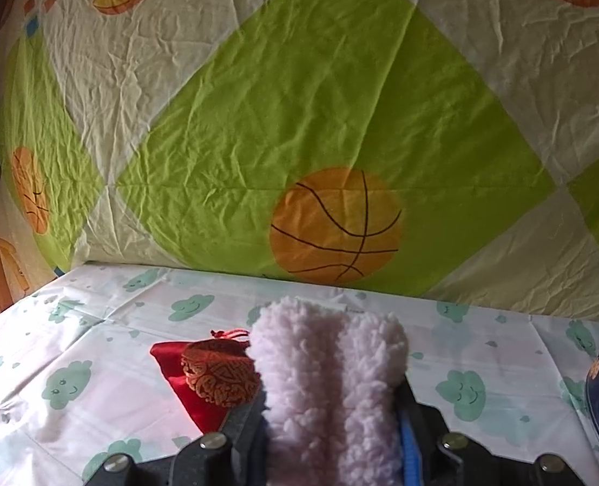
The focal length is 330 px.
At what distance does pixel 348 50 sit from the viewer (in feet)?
0.95

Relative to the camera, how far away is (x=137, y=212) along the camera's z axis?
0.42 metres

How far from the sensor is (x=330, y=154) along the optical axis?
1.079 ft

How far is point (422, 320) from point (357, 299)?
8.0 cm

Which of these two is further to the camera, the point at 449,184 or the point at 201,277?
the point at 201,277

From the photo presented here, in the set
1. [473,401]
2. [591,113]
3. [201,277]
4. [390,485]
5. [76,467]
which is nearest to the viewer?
[390,485]

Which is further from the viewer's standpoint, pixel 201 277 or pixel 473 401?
pixel 201 277

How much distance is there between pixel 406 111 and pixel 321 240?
0.545 feet

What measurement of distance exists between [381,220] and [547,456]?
0.30 metres

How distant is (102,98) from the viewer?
371mm

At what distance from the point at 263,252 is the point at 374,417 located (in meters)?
0.32

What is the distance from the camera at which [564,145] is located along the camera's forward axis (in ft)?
0.85

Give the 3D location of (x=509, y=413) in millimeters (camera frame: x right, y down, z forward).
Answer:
(165, 129, 195)

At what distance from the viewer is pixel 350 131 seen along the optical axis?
12.42 inches

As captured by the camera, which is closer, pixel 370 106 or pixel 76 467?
pixel 76 467

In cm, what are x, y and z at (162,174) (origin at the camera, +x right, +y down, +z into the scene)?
(-17.1, -8.9, 38.5)

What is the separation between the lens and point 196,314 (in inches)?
13.92

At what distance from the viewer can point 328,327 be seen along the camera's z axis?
0.11m

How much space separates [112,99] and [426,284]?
1.571 feet

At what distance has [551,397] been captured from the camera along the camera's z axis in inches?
7.93

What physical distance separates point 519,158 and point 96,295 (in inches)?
21.42

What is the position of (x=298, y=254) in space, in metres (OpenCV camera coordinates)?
(-0.001, 0.013, 0.384)

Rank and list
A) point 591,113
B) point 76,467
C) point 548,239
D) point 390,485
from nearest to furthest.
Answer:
point 390,485 → point 76,467 → point 591,113 → point 548,239
